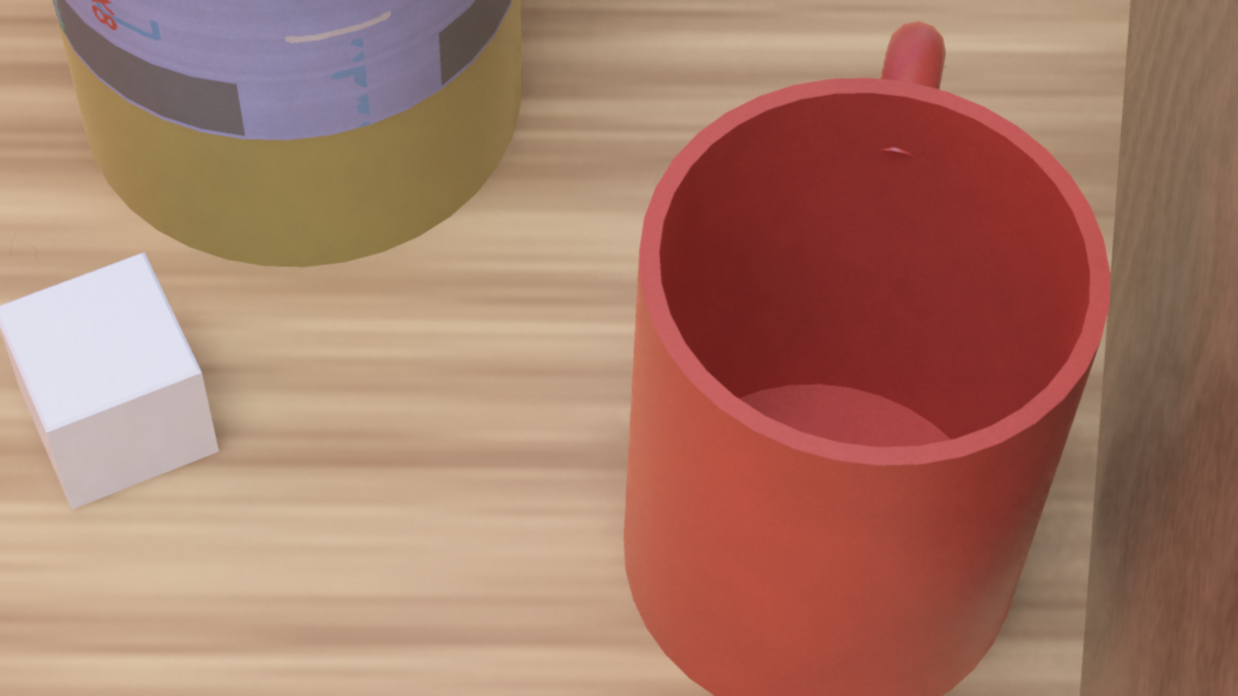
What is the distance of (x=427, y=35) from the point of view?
0.44 metres

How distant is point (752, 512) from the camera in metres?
0.38

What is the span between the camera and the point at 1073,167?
1.632ft

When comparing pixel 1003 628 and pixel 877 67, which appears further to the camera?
pixel 877 67

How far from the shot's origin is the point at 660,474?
393 mm

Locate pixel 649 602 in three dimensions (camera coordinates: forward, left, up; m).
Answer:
(0.431, -0.005, -0.044)

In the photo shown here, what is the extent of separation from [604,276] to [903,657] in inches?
4.23

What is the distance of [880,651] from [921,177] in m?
0.08

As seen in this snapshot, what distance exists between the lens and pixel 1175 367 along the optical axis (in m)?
0.38

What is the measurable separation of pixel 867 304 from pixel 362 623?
0.10 m

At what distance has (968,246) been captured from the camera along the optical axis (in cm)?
41.3

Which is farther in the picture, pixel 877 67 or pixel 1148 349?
pixel 877 67

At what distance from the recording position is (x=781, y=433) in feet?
1.17

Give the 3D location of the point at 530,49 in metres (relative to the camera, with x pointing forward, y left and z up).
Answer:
(0.510, 0.018, 0.061)

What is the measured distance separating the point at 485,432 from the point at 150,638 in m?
0.07

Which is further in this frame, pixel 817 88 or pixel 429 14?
pixel 429 14

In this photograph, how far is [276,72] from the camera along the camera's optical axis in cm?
43.0
